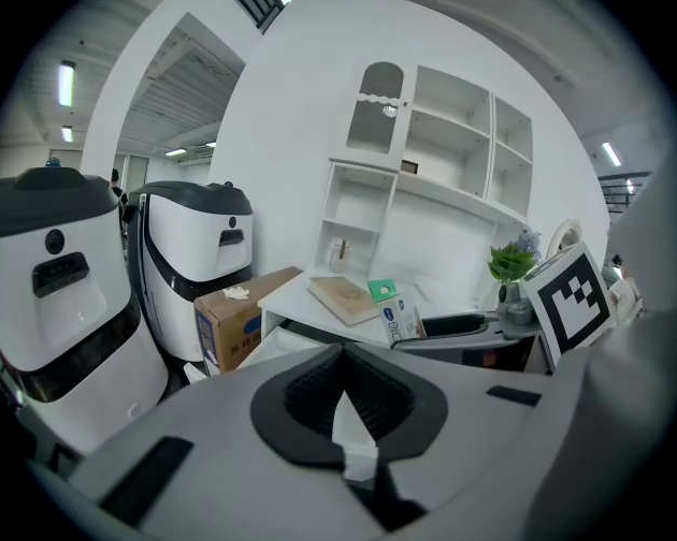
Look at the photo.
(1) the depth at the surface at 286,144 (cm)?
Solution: 84.2 centimeters
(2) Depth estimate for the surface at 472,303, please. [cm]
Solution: 79.9 centimeters
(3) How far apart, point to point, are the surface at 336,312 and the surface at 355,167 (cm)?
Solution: 57.3 centimeters
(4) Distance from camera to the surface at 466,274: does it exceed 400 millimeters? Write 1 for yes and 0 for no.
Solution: 1
